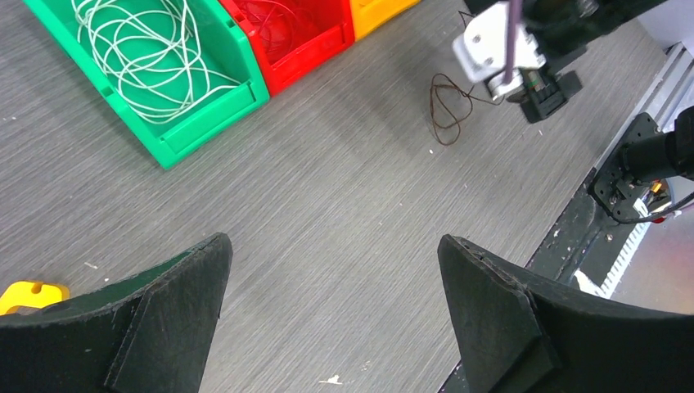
Quick one: depth of the red bin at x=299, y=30?
1. 8.8 cm 2. 40.6 cm 3. 18.9 cm
-> 2
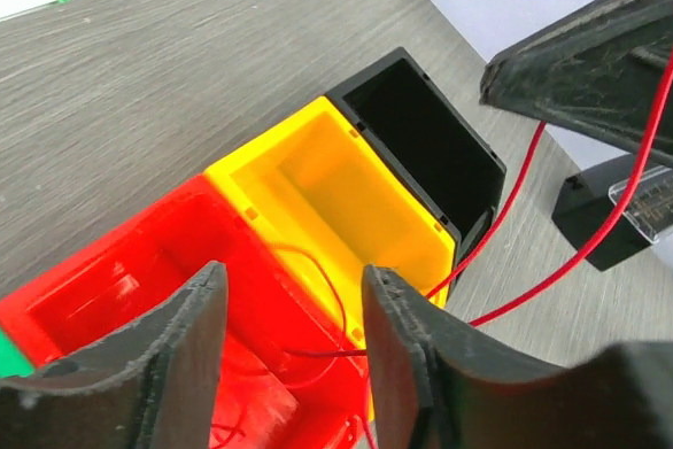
Quick one: depth of the yellow bin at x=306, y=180?
1. 57.1 cm 2. 38.9 cm
-> 2
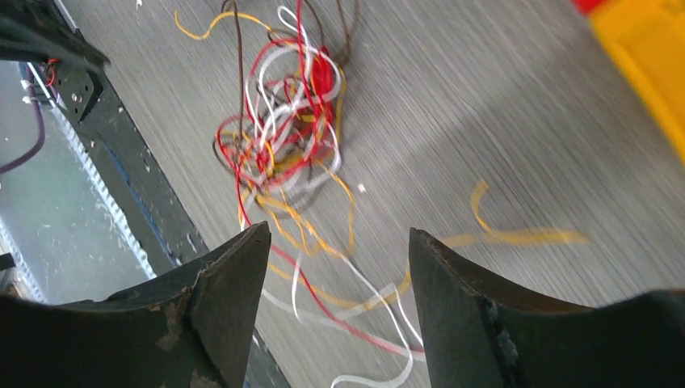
Quick one: depth of the yellow bin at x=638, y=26?
1. 18.6 cm 2. 13.0 cm
-> 2
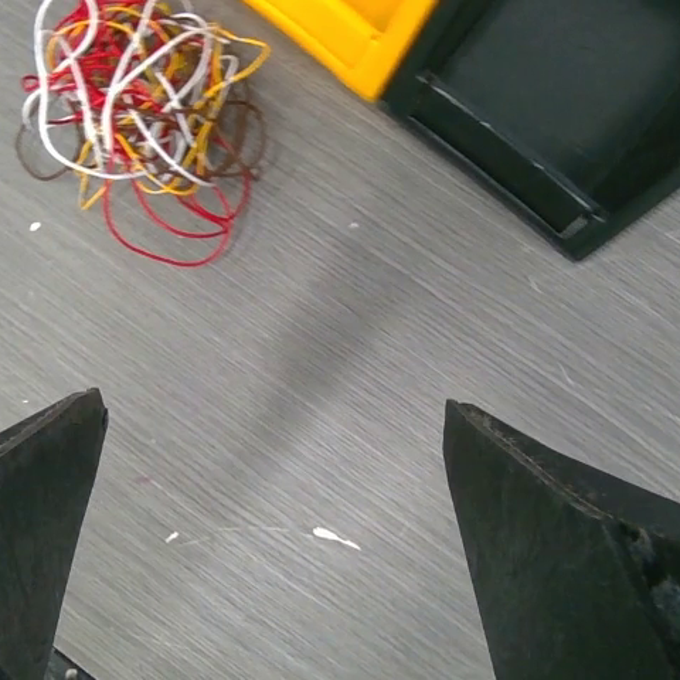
Quick one: depth of the yellow bin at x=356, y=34?
1. 109.6 cm 2. 26.8 cm 3. 221.7 cm 4. 54.2 cm
-> 2
